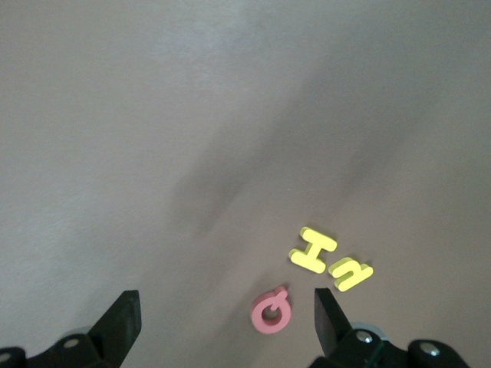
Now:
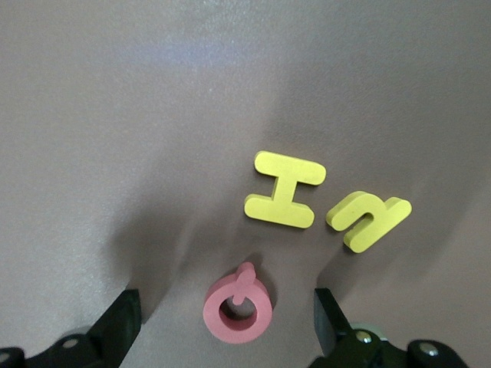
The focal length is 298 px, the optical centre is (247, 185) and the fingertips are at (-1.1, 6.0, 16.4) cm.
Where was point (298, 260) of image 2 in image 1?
[310, 289]
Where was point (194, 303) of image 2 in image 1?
[245, 307]
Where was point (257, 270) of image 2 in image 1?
[288, 291]
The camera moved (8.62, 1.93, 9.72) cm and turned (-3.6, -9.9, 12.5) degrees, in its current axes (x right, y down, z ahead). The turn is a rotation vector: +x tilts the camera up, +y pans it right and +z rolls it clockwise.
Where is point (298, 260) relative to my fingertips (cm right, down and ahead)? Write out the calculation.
In image 1: (310, 289)
Lens distortion: small
Corrected for the turn = (310, 289) rotated by (3.6, 9.9, -12.5) degrees = (385, 252)
Shift in x = 385 - 298 = 87 px
Pixels from centre = 385 - 247 = 138 px
Depth = (focal length * move right - pixels from centre * move ahead) / shift = (298 * 8.62 - 138 * 9.72) / 87 = (2568.76 - 1341.36) / 87 = 1227.4 / 87 = 14.1 cm
Right of the camera = (x - centre x) * depth / focal length = (298 - 247) * 14.1 / 298 = 2.4 cm
Down from the camera = (y - centre y) * depth / focal length = (260 - 185) * 14.1 / 298 = 3.5 cm
Offset = (right, down, depth) - fingertips = (2.4, 3.5, 14.1) - (-1.1, 6.0, 16.4) = (3.5, -2.5, -2.3) cm
Would the fingertips close on that exact spot? no
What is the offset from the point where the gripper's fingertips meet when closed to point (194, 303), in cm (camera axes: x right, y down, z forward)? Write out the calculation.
In image 1: (245, 307)
Lens distortion: small
Corrected for the turn = (245, 307) rotated by (3.6, 9.9, -12.5) degrees = (321, 280)
Shift in x = 321 - 194 = 127 px
Pixels from centre = 321 - 247 = 74 px
Depth = (focal length * move right - pixels from centre * move ahead) / shift = (298 * 8.62 - 74 * 9.72) / 127 = (2568.76 - 719.28) / 127 = 1849.48 / 127 = 14.6 cm
Right of the camera = (x - centre x) * depth / focal length = (194 - 247) * 14.6 / 298 = -2.6 cm
Down from the camera = (y - centre y) * depth / focal length = (303 - 185) * 14.6 / 298 = 5.8 cm
Offset = (right, down, depth) - fingertips = (-2.6, 5.8, 14.6) - (-1.1, 6.0, 16.4) = (-1.5, -0.2, -1.8) cm
Would the fingertips close on that exact spot? yes
